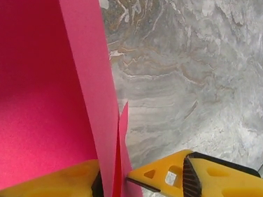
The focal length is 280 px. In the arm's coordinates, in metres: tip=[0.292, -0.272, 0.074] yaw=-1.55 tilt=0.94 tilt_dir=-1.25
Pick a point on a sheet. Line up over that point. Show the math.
Sheet: pixel (1, 42)
Going straight down, the gripper lands at: (67, 138)
Error right in the image ≈ -0.020 m
Error up in the image ≈ 0.044 m
Image right, in the arm's axes = (cos(yaw), sin(yaw)) = (cos(-1.55), sin(-1.55)) = (0.021, -1.000)
Image up, in the arm's axes = (-sin(yaw), cos(yaw)) = (1.000, 0.021)
Move = error right × image right + error up × image up = -0.020 × (0.021, -1.000) + 0.044 × (1.000, 0.021) = (0.044, 0.021) m
Target = tip + move = (0.292, -0.272) + (0.044, 0.021) = (0.336, -0.251) m
Length of the move = √(0.044² + 0.021²) = 0.049 m
Lined up to begin with (within 0.02 m)? 0.049 ≥ 0.02, so no
